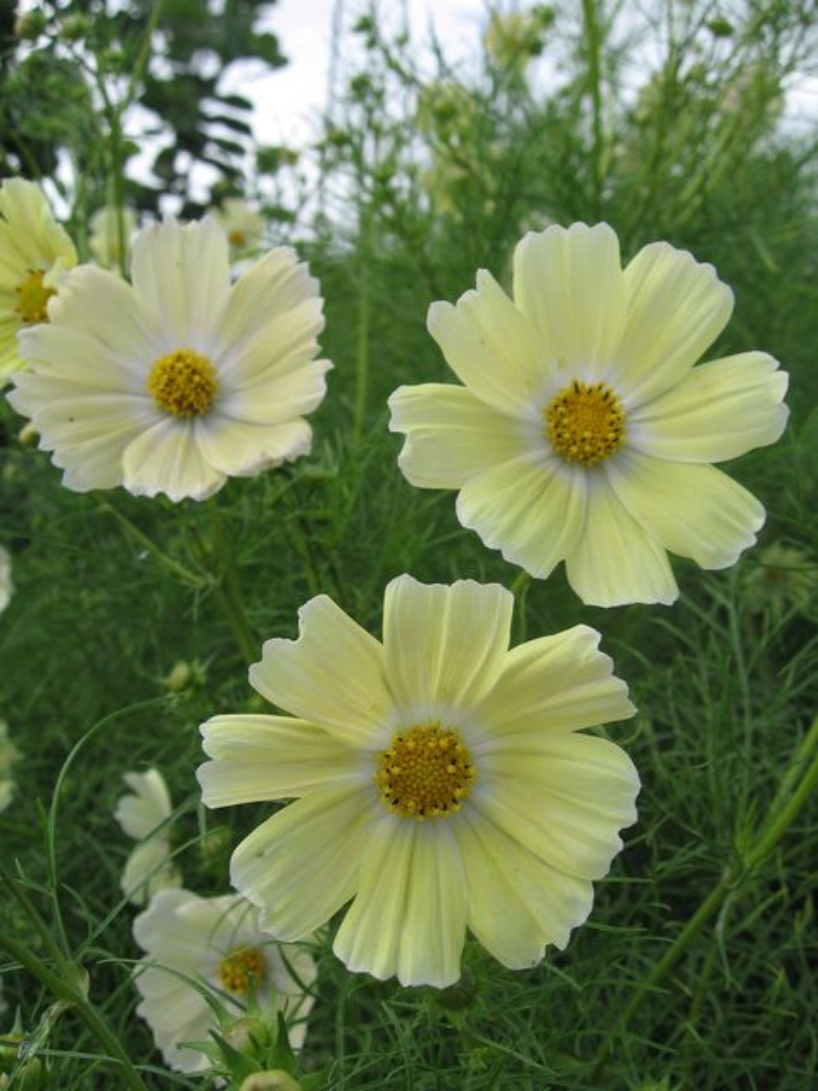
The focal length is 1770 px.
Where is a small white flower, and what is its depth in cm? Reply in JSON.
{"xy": [175, 368], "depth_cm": 34.7}
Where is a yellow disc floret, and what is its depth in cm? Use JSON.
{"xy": [425, 772], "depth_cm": 28.6}
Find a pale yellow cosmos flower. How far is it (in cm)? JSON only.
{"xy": [425, 781], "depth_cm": 28.5}
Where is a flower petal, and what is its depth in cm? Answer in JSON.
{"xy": [715, 411], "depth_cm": 30.5}
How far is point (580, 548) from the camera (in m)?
0.30
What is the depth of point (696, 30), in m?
0.47
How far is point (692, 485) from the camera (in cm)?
30.5
